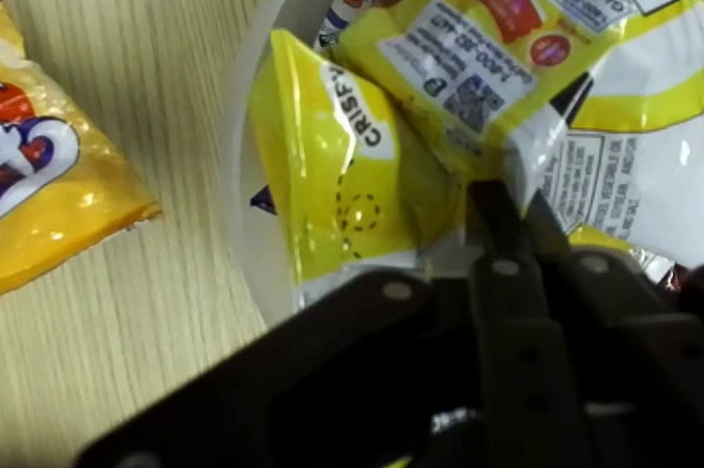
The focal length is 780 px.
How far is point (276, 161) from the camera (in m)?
0.165
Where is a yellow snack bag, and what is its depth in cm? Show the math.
Position in the image: (368, 204)
Edge pixels: (265, 174), (414, 135)
Size in the image = sqrt((414 - 265)^2 + (174 - 135)^2) = 154 px
Physical size: about 3.3 cm
Distance = focal length * physical size / size in the image = 780 * 3.3 / 154 = 16.7 cm
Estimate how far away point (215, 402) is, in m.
0.097
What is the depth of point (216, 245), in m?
0.314
